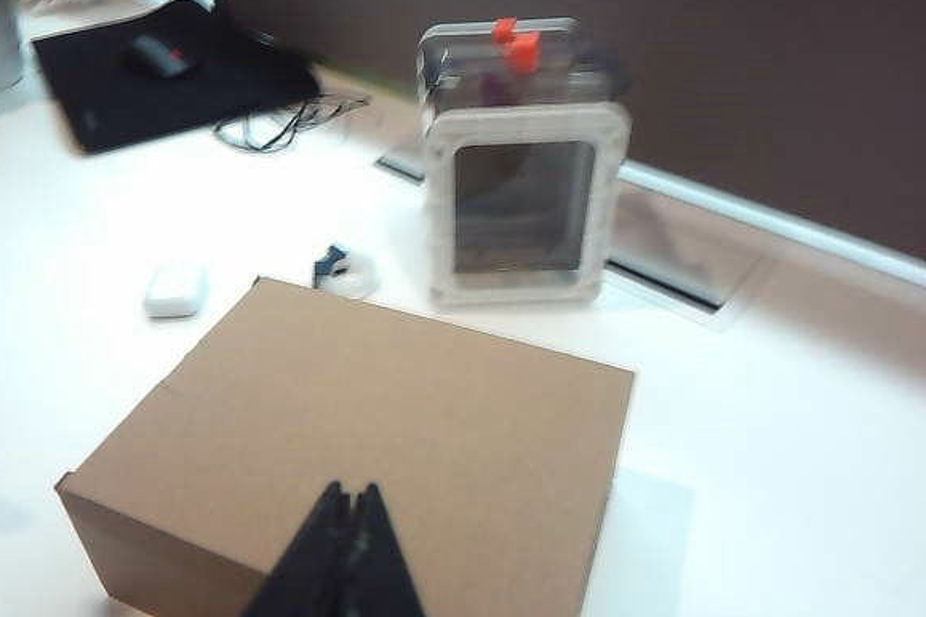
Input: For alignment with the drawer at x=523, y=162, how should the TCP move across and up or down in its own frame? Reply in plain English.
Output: To center the drawer at x=523, y=162 on the tool axis, the gripper moves 2.8 inches right and 5.6 inches down.
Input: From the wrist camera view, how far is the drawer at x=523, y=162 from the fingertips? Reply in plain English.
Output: The distance separating the drawer at x=523, y=162 from the fingertips is 16.8 inches.
